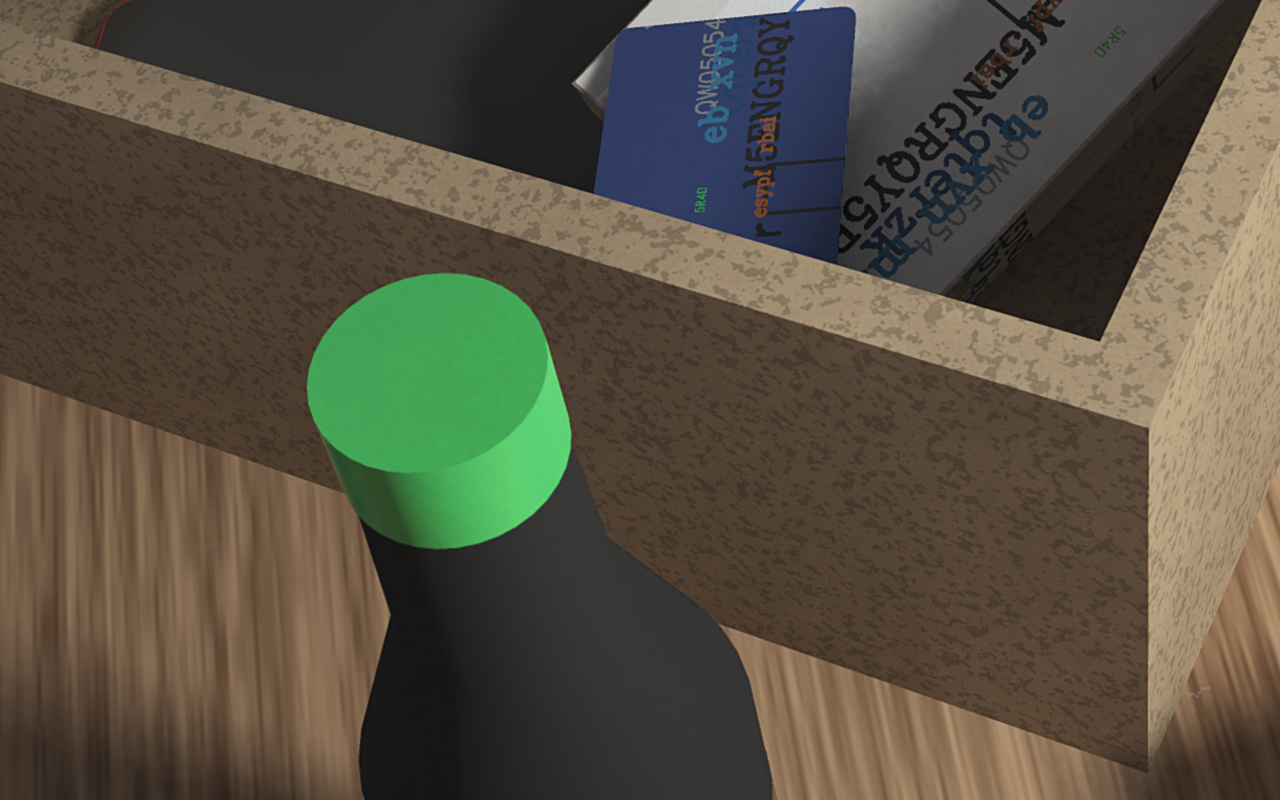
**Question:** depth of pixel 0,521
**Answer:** ~0.628 meters

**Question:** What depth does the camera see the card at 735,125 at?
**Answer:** ~0.597 meters

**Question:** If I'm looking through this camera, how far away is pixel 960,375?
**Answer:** ~0.468 meters

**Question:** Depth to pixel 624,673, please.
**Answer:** ~0.383 meters

